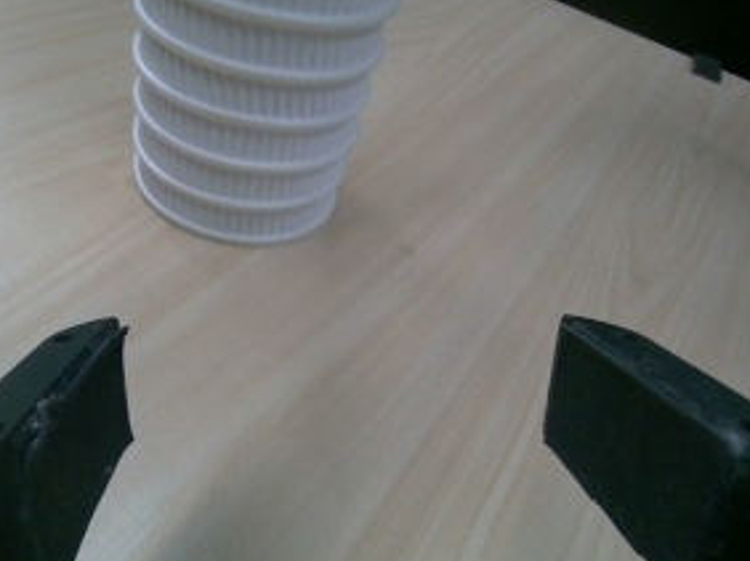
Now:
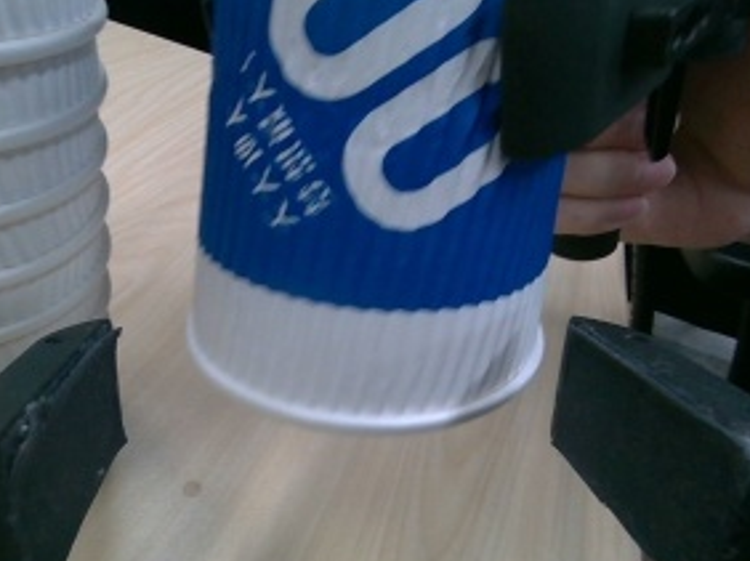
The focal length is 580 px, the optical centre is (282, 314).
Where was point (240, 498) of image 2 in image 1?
[448, 265]
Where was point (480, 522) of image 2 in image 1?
[665, 328]
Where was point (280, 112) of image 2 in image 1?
moved
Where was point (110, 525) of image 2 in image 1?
[340, 260]
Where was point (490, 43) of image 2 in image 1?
out of view
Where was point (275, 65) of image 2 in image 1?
moved
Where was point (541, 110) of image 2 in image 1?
out of view
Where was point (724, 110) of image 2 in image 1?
out of view
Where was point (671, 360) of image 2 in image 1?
on the gripper
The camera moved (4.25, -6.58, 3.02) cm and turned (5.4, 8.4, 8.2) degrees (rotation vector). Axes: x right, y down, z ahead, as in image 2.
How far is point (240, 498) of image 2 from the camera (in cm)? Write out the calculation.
Match in image 1: (448, 265)
Lens distortion: small
Corrected for the turn = (448, 265) rotated by (-5.4, -8.4, -8.2) degrees = (354, 304)
Disparity in y = 304 - 498 = -194 px
Pixels from centre = 304 - 314 = -10 px
Depth = (focal length * move down - pixels from centre * move ahead) / disparity = (580 * (-6.58) - (-10) * 3.02) / (-194) = (-3816.4 - (-30.2)) / (-194) = -3786.2 / (-194) = 19.5 cm
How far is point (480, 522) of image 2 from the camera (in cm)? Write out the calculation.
Match in image 1: (665, 328)
Lens distortion: small
Corrected for the turn = (665, 328) rotated by (-5.4, -8.4, -8.2) degrees = (556, 335)
Disparity in y = 335 - 522 = -187 px
Pixels from centre = 335 - 314 = 21 px
Depth = (focal length * move down - pixels from centre * move ahead) / disparity = (580 * (-6.58) - 21 * 3.02) / (-187) = (-3816.4 - 63.42) / (-187) = -3879.82 / (-187) = 20.7 cm
